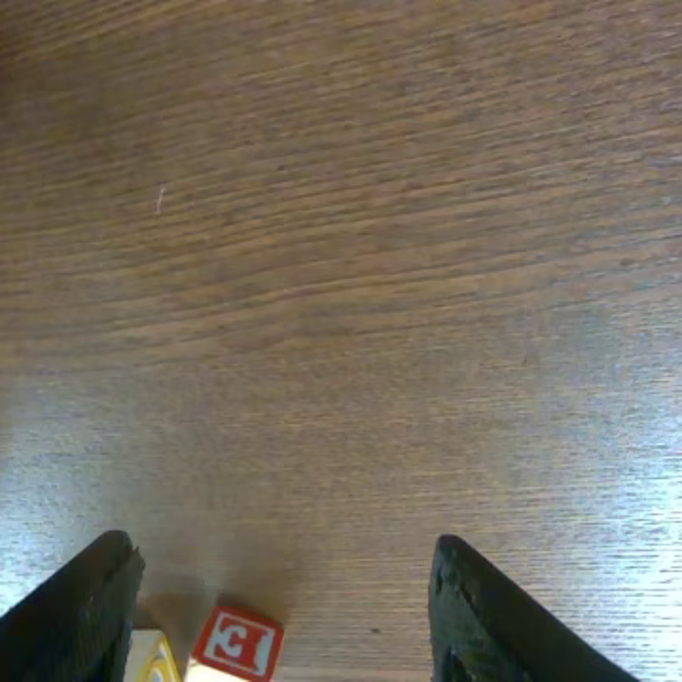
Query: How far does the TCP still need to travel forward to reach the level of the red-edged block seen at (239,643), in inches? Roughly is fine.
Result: 4 in
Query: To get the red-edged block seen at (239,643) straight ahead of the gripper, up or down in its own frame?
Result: down
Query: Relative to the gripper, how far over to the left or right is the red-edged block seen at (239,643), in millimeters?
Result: 15 mm to the left
